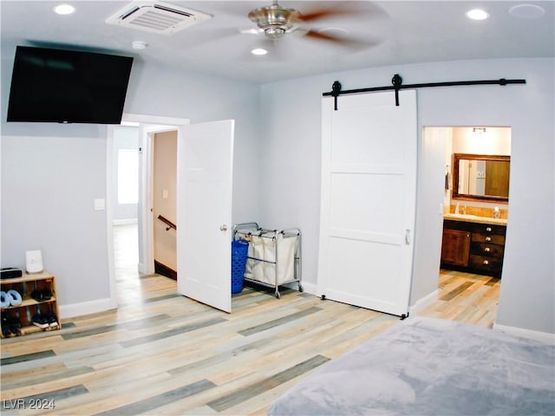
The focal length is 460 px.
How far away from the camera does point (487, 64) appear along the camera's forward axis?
164 inches

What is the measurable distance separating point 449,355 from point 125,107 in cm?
384

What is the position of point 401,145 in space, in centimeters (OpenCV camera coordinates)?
(126, -64, 464)

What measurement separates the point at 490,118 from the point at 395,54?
1056 mm

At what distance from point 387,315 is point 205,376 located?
86.3 inches

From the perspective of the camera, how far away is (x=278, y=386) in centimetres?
321

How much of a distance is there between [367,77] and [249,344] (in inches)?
118

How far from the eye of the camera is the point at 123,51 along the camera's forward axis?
427 centimetres

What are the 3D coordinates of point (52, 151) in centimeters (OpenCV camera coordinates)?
(-212, -53, 430)

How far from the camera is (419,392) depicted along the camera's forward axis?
2.01 meters

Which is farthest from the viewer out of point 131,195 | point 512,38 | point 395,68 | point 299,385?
point 131,195

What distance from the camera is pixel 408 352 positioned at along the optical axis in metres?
2.40

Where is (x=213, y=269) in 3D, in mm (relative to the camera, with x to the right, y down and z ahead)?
(-679, 660, 4863)

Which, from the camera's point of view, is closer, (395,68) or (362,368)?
(362,368)

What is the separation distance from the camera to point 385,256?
4.81m

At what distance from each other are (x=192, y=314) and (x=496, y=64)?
3777mm

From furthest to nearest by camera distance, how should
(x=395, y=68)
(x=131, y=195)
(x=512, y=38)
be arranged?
(x=131, y=195), (x=395, y=68), (x=512, y=38)

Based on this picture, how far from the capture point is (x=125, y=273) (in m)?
6.32

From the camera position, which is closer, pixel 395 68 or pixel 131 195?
pixel 395 68

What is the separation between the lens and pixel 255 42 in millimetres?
3861

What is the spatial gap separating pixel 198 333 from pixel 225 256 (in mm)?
837

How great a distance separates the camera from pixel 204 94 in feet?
17.5

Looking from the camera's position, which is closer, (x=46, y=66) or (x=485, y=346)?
(x=485, y=346)
